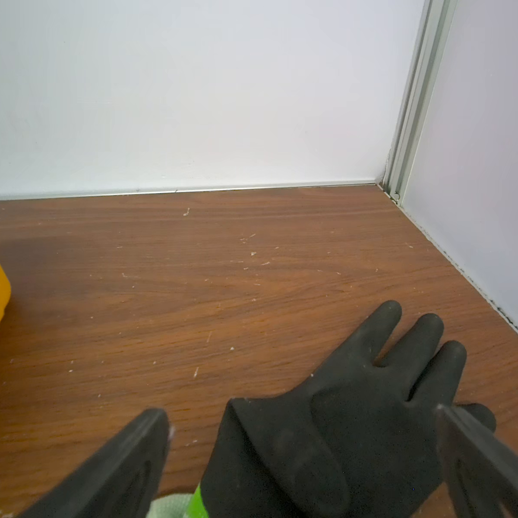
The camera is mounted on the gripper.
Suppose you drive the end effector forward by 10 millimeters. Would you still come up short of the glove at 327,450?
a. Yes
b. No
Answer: a. Yes
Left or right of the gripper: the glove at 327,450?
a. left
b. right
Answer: b. right
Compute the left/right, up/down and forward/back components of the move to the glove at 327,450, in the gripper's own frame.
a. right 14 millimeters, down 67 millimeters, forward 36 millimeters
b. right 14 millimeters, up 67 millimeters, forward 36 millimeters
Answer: a. right 14 millimeters, down 67 millimeters, forward 36 millimeters
